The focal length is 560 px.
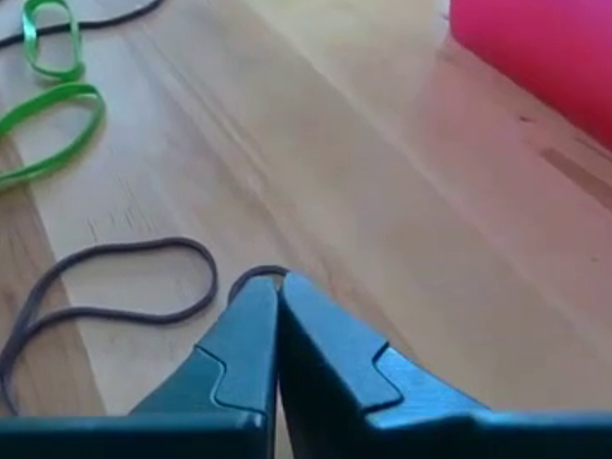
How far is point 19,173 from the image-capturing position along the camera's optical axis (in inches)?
8.14

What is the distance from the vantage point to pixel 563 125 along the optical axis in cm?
23.3

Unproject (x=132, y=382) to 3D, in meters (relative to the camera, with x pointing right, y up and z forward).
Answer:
(-0.051, -0.045, 0.161)

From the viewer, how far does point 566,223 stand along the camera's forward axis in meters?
0.202

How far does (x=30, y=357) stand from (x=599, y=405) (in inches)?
6.42

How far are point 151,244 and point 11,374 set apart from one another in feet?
0.198

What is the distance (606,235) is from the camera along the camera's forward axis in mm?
200

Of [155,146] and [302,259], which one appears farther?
[155,146]

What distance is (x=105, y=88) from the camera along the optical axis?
9.62 inches

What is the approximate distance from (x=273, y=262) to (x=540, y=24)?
0.138 meters

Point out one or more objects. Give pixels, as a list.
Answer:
- dark band [105, 288]

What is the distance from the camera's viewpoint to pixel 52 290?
7.01 inches

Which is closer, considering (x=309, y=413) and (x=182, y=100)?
(x=309, y=413)

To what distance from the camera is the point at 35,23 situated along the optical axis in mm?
277

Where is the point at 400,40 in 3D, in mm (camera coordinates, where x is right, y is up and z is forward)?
(44, 90, 268)

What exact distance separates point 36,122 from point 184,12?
0.102 metres

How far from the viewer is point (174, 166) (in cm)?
21.4
